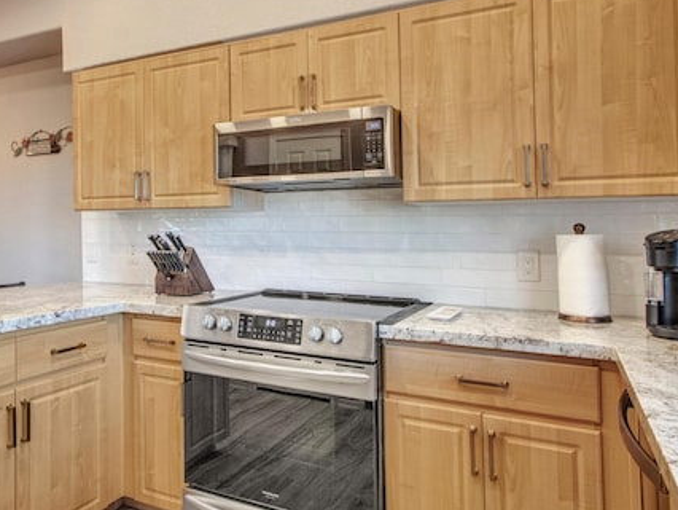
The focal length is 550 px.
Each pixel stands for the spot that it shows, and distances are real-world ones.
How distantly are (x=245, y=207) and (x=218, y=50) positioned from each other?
0.76m

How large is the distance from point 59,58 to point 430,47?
8.46ft

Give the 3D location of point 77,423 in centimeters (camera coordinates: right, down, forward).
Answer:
(-106, 68, 213)

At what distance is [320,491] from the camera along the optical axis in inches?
76.8

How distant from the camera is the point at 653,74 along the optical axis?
187 centimetres

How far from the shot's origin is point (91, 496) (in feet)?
7.22

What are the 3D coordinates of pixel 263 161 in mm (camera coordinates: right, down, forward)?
(-321, -392, 2253)

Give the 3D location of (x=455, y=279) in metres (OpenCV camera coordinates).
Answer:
(0.48, 0.10, 2.40)

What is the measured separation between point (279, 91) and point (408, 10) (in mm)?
609

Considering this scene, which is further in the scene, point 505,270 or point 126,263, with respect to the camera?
point 126,263

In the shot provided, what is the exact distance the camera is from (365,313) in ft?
6.77

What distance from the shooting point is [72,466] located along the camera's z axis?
6.92ft

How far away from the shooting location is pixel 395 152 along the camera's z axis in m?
2.10

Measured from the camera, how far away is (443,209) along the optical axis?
241cm

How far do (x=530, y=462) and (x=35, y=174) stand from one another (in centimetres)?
338

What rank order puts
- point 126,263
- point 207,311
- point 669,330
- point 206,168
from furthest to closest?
point 126,263 > point 206,168 > point 207,311 > point 669,330

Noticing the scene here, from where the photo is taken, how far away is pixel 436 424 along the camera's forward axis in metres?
1.85

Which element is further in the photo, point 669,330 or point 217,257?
point 217,257

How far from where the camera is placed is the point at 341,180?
2.21 meters

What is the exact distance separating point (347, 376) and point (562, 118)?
3.76ft

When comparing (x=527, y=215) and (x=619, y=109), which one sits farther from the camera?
(x=527, y=215)

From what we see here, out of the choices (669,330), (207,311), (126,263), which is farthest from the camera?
(126,263)

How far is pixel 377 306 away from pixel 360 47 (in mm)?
1050
